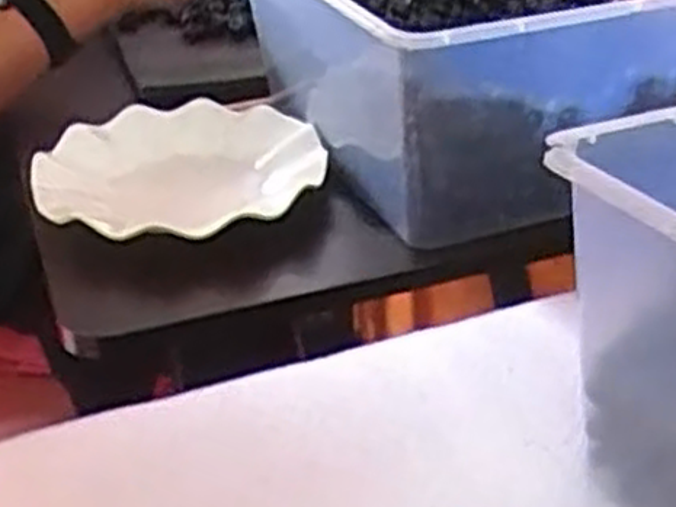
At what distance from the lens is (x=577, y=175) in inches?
14.16

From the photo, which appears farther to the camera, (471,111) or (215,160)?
(215,160)

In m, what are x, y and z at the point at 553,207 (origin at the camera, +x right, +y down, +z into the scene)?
(0.133, -0.029, 0.632)

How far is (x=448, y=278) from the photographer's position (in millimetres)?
626

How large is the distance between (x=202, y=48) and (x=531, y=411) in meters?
0.54

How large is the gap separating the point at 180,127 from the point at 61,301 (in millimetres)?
196

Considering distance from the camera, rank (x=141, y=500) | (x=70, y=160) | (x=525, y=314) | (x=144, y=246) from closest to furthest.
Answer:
(x=141, y=500) → (x=525, y=314) → (x=144, y=246) → (x=70, y=160)

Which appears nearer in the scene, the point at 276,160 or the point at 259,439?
the point at 259,439

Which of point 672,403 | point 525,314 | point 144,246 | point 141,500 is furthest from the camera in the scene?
point 144,246

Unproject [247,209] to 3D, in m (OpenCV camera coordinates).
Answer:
(-0.053, -0.026, 0.618)

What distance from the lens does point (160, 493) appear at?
1.427ft

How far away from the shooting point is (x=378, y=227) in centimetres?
65.0

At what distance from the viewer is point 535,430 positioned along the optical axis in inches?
18.09

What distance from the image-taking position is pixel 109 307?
577 mm

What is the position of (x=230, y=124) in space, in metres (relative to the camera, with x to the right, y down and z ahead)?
(-0.076, -0.092, 0.732)

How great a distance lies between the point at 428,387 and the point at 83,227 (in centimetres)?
23.4

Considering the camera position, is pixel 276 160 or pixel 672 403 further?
pixel 276 160

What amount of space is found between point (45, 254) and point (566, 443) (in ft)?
1.06

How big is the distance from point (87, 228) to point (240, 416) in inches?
7.23

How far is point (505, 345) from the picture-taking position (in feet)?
1.71

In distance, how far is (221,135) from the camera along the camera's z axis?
0.72 m

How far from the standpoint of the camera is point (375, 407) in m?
0.47

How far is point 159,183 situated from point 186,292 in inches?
4.53
